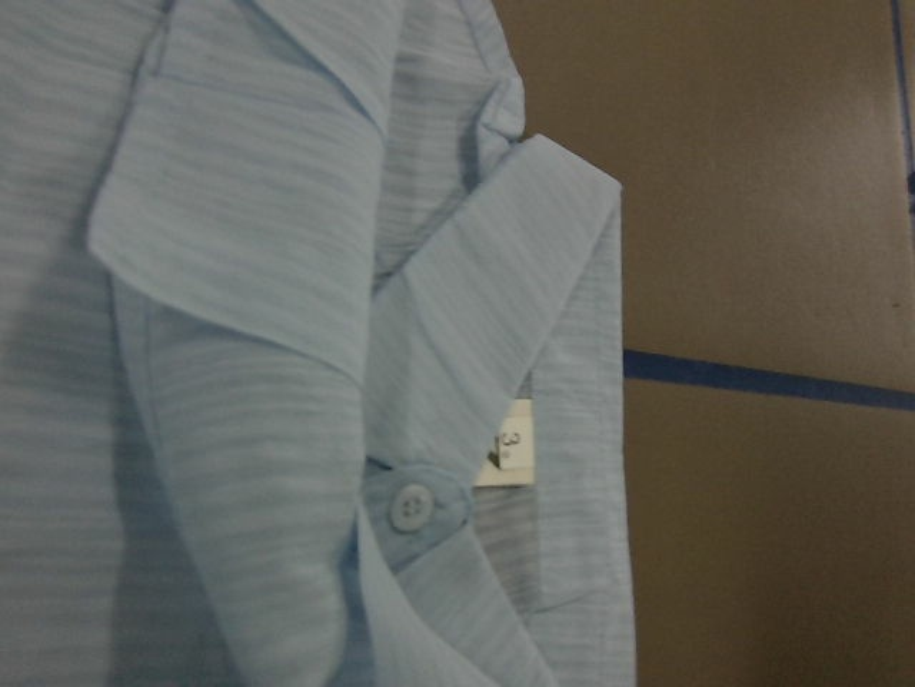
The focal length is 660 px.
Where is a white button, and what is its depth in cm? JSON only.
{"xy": [412, 507], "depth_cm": 17.2}
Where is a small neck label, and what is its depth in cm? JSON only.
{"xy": [513, 455], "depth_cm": 19.5}
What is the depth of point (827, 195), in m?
0.330
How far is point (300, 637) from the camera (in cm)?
13.4
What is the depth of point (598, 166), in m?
0.240
